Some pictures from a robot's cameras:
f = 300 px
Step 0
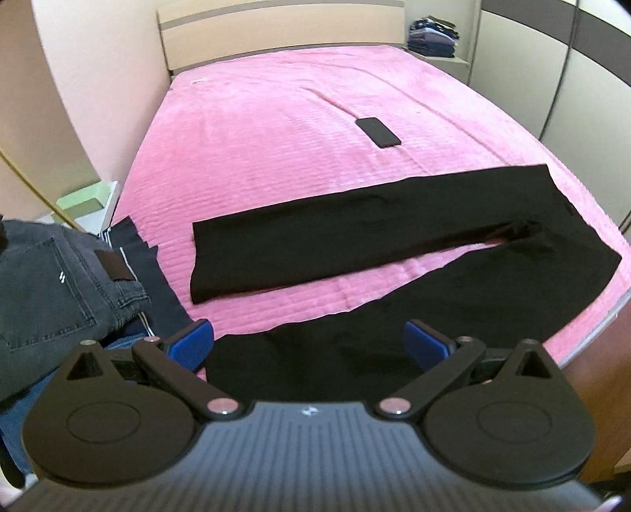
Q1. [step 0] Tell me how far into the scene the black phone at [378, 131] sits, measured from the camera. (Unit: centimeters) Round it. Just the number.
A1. 73

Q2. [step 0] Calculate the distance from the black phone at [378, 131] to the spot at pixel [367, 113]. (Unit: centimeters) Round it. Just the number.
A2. 12

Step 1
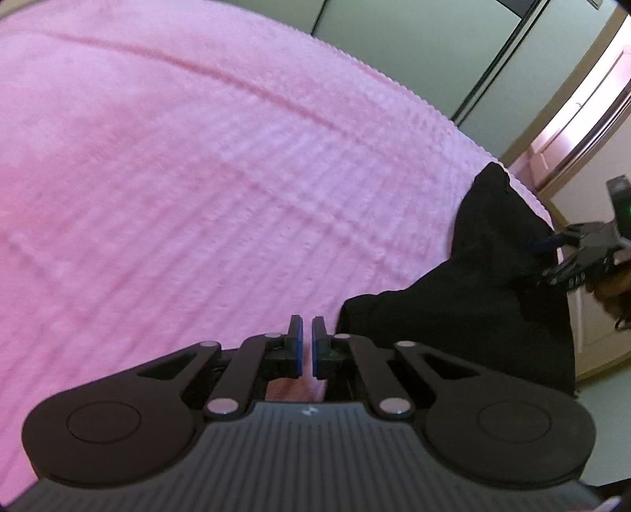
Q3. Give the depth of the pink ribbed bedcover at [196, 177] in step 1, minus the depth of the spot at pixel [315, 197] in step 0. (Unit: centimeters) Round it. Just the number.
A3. -35

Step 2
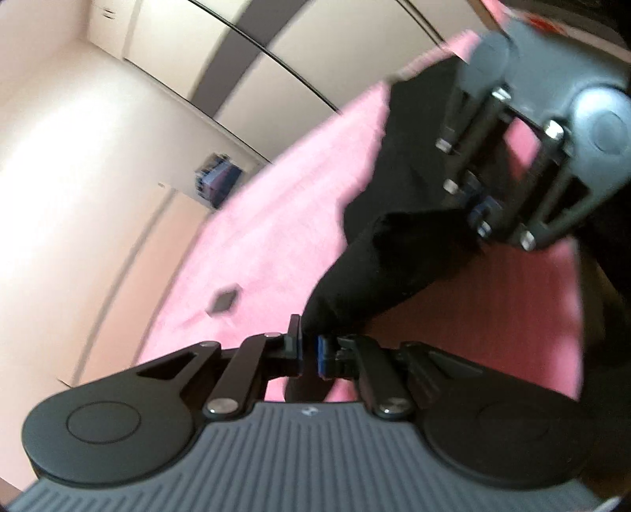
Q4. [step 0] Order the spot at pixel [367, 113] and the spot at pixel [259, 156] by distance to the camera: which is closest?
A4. spot at pixel [259, 156]

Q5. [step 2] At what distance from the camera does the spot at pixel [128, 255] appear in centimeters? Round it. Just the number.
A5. 163

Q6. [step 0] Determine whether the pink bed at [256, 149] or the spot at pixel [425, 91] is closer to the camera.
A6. pink bed at [256, 149]

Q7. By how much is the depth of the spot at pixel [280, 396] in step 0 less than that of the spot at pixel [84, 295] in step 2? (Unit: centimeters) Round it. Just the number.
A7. 104

